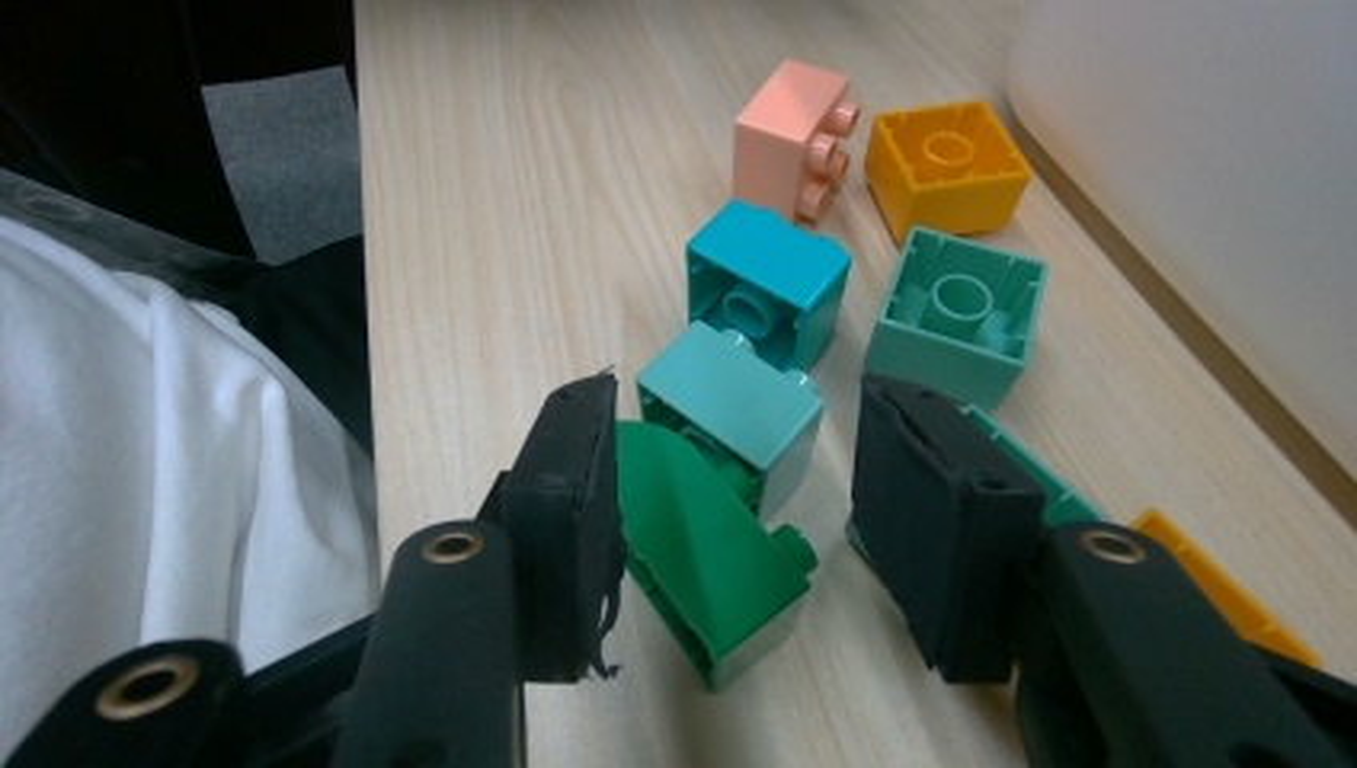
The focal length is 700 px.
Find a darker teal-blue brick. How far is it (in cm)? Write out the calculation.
Position in the image: (769, 276)
Endpoints: (687, 250), (835, 318)
Size in pixels = sqrt((835 - 687)^2 + (318 - 250)^2) = 163 px
Physical size: about 3.7 cm
Distance = focal length * physical size / size in pixels = 700 * 3.7 / 163 = 15.9 cm
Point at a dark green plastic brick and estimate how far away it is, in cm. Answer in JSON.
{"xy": [705, 561], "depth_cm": 11.3}
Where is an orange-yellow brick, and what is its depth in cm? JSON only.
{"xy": [948, 164], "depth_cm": 17.9}
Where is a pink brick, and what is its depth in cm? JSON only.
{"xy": [788, 136], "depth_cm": 17.3}
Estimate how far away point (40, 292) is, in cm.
16.1
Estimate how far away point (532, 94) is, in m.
0.239
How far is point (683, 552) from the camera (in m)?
0.114
